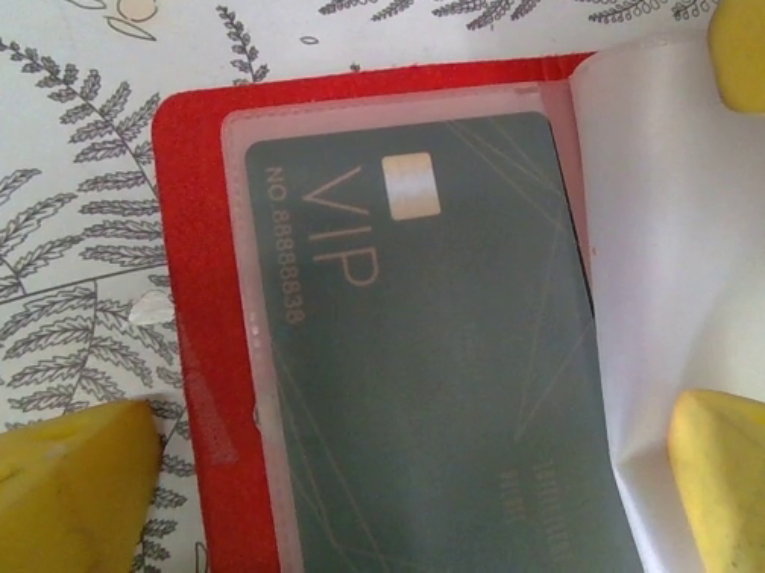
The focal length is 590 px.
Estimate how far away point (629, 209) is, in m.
0.103
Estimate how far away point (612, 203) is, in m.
0.103
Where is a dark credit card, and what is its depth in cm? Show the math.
Position in the image: (427, 299)
Endpoints: (279, 380), (594, 335)
Size in the image = √((594 − 279)² + (380 − 335)²) = 318 px
Actual size ≈ 5.2 cm
Distance from the camera = focal length × actual size / size in the image = 590 × 5.2 / 318 = 9.6 cm
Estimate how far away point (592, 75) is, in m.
0.108
